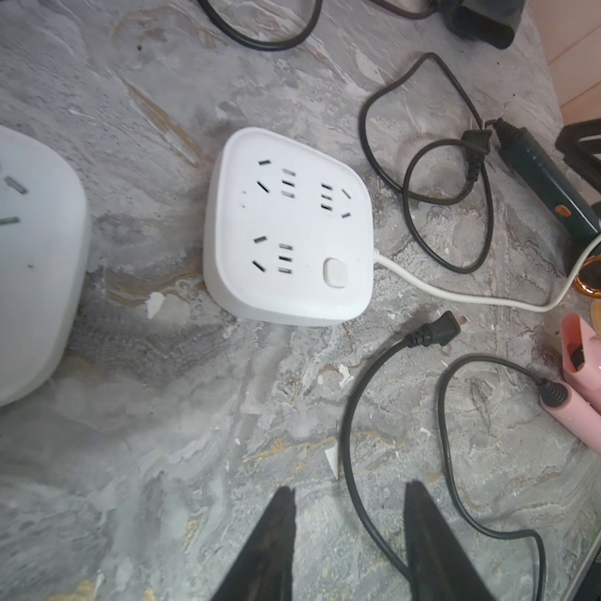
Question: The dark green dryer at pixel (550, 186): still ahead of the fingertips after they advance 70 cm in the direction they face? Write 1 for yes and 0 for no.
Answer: 0

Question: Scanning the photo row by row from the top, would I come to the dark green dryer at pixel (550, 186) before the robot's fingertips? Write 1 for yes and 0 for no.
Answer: 1

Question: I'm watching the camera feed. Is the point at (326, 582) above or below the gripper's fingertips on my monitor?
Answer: below

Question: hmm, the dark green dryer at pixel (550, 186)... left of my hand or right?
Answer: right

